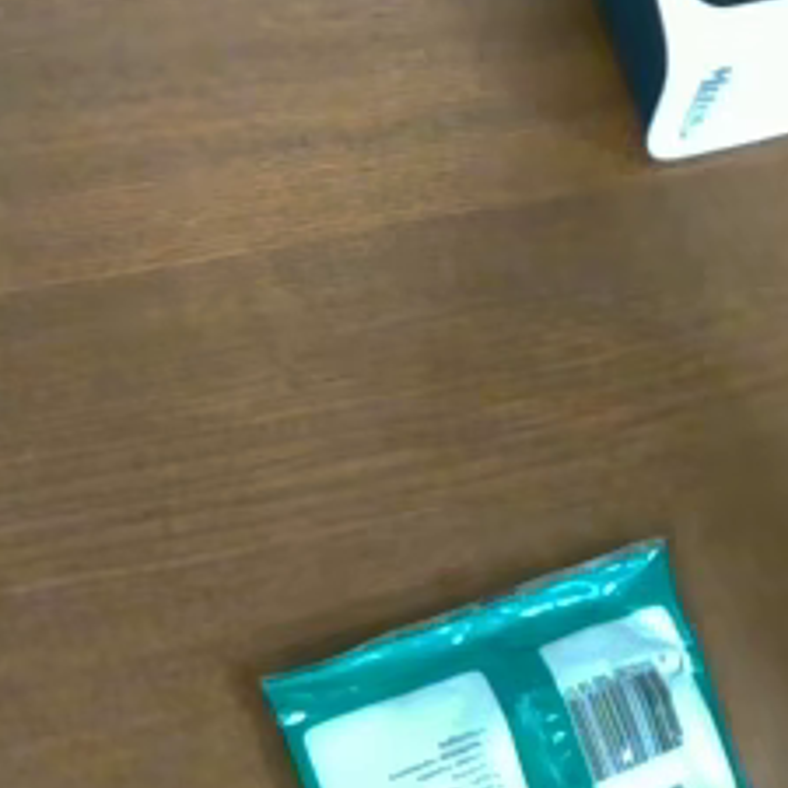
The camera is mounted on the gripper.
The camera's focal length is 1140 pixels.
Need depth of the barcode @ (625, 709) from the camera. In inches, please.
14.5 in.
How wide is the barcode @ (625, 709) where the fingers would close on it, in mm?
My estimate is 33 mm.
